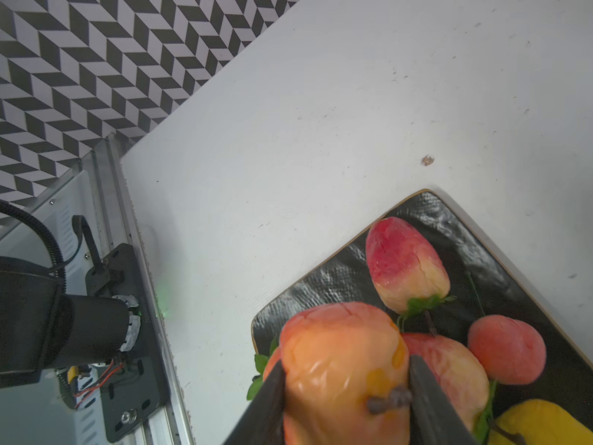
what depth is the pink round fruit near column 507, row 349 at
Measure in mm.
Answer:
About 131 millimeters.
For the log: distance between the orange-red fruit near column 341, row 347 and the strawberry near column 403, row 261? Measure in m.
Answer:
About 0.11 meters.
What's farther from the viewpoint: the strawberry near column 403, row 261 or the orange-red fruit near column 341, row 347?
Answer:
The strawberry.
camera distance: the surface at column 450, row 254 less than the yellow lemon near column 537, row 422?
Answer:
No.
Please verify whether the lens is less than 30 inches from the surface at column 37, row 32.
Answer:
Yes.
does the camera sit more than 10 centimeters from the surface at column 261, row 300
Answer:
Yes.
